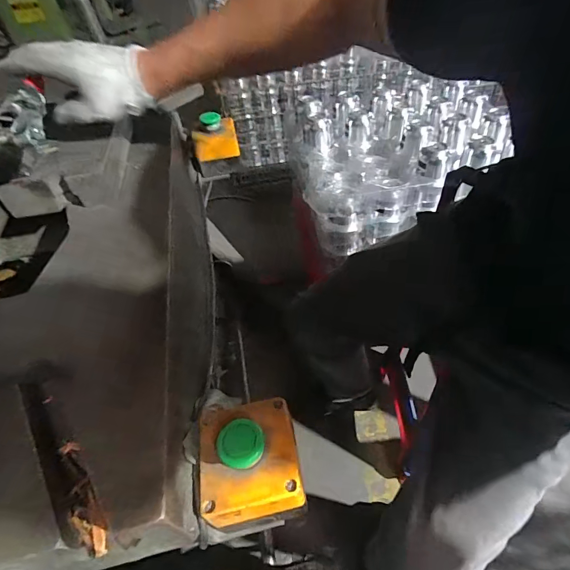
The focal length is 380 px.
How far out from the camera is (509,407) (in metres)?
0.440

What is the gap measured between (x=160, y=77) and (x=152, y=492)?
39.0 centimetres

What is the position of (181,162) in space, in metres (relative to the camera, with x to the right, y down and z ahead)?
(-0.164, -0.199, 0.638)

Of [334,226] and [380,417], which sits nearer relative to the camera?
[334,226]

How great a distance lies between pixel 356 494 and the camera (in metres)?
0.893

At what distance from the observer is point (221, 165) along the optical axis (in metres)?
0.669

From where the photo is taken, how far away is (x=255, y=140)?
1528mm

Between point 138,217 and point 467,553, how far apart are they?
0.524 meters

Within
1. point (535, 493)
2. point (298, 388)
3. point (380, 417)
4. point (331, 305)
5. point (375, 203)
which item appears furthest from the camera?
point (298, 388)

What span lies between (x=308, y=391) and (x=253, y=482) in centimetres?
85.2

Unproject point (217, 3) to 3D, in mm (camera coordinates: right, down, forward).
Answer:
(-299, -1312, 1837)

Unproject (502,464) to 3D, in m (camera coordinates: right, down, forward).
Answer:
(0.262, 0.215, 0.422)

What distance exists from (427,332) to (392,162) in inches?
20.32

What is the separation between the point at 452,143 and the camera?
856mm

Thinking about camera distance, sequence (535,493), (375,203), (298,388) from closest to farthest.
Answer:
(535,493)
(375,203)
(298,388)

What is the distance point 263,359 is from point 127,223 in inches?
29.82

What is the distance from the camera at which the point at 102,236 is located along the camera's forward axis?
426 millimetres

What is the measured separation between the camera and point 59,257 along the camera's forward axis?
41.4 centimetres

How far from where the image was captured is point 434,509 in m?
0.433

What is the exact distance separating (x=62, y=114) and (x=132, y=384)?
1.080 feet

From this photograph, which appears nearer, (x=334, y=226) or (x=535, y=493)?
(x=535, y=493)

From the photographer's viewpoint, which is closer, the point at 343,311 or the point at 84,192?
the point at 84,192

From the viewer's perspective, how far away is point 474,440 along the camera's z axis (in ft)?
1.492
